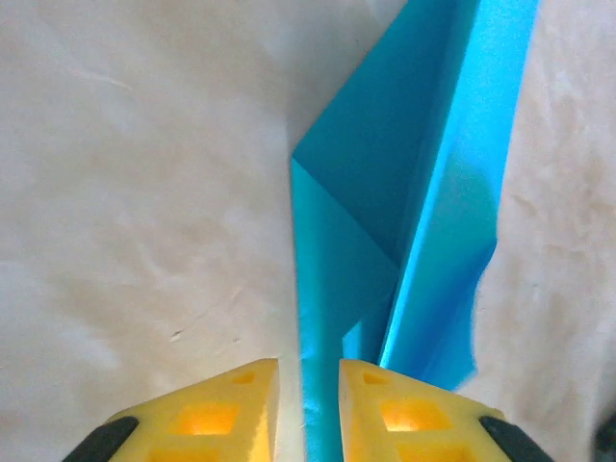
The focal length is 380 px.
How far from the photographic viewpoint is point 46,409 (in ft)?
0.277

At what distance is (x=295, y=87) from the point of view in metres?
0.108

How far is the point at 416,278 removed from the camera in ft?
0.461

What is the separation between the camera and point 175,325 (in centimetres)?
9.7

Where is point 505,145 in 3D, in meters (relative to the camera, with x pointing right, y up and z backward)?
(0.085, 0.038, -0.161)

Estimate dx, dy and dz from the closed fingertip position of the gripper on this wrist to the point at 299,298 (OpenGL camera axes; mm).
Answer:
(-3, 16, -22)

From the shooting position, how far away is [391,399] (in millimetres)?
71

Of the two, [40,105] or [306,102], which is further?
[306,102]

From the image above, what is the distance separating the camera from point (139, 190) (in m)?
0.089

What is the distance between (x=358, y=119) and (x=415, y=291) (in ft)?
0.216

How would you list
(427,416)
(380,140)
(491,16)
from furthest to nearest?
(491,16), (380,140), (427,416)

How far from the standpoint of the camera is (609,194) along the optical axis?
0.220m

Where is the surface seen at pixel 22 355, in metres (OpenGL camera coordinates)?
(-0.062, -0.026, -0.081)

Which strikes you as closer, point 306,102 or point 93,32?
point 93,32

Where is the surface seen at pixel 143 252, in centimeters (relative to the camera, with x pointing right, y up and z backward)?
(-4.0, -0.4, -9.1)

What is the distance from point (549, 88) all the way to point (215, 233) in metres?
0.170

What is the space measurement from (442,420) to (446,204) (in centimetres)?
9.5

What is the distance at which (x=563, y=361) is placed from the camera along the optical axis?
0.702 ft

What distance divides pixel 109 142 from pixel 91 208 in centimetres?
1.5

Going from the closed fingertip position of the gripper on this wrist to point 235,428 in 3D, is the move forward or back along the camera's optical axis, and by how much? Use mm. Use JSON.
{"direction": "back", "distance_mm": 32}

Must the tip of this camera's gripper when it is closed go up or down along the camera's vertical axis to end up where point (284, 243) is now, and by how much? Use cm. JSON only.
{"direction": "up", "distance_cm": 3.3}

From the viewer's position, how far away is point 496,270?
0.169 metres

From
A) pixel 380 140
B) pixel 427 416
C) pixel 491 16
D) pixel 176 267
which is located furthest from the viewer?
pixel 491 16

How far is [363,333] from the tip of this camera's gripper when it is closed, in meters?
0.038

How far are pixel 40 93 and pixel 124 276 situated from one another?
43 mm

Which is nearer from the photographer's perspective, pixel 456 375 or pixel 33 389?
pixel 33 389
